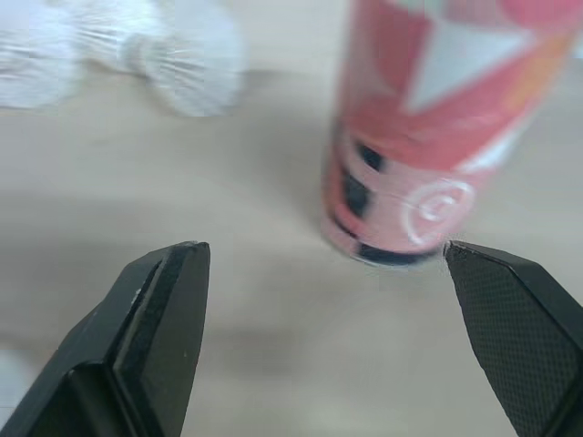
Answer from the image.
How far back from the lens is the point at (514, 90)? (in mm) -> It's about 86 millimetres away.
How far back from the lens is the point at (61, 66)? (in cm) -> The point at (61, 66) sits about 21 centimetres away.
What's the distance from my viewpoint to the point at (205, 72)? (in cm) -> The depth is 20 centimetres.
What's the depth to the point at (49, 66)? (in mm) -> Roughly 201 millimetres from the viewpoint.
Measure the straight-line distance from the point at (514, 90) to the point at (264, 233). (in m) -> Straight line: 0.10 metres.
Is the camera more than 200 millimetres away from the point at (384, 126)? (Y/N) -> N
